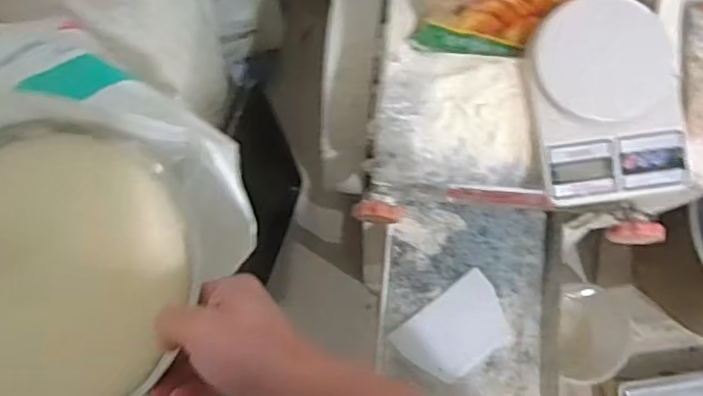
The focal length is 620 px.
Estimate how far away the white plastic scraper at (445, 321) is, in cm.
105.2
